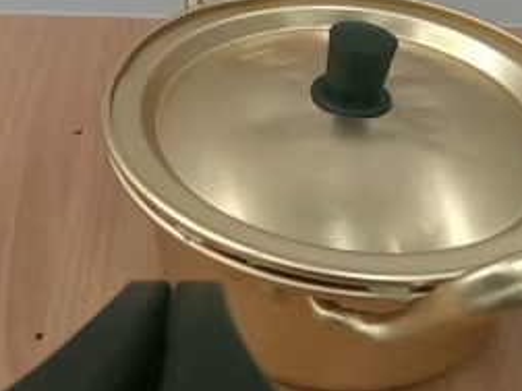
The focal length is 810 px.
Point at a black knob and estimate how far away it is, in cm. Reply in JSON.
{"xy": [351, 87], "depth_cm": 26.4}
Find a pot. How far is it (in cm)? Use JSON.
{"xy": [359, 158], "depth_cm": 25.1}
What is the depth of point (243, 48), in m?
0.314
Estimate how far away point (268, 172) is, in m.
0.247
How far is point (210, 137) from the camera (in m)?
0.263
